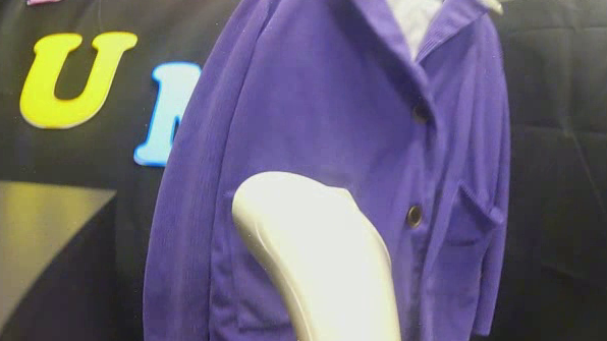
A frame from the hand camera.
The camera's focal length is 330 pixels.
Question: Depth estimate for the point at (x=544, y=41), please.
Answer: 28.6 inches

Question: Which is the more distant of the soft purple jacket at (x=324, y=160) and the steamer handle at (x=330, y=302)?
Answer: the soft purple jacket

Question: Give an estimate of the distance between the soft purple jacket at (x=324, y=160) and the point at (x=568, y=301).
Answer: 27.6 inches

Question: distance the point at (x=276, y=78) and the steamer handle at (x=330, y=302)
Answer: 10.1 inches

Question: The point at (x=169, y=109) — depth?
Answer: 30.3 inches

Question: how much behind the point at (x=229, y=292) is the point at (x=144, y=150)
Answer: 18.0 inches

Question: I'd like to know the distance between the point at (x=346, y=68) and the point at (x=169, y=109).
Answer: 23.0 inches

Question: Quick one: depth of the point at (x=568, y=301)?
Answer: 20.7 inches

